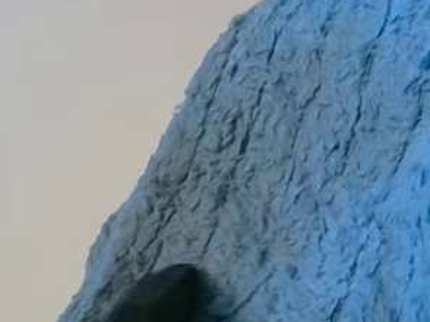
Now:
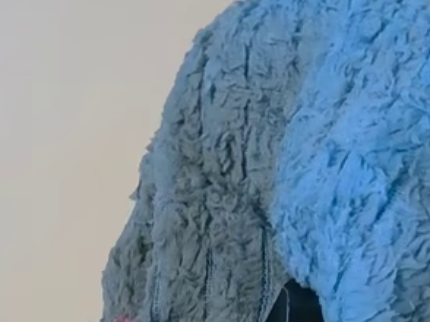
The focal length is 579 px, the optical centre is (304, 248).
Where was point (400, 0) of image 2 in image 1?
moved
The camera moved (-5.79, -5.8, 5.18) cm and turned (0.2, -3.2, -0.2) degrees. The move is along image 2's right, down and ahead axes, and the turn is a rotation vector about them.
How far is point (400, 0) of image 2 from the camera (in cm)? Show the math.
Match in image 1: it moved, so can't triangulate
Estimated depth ≈ 11.4 cm
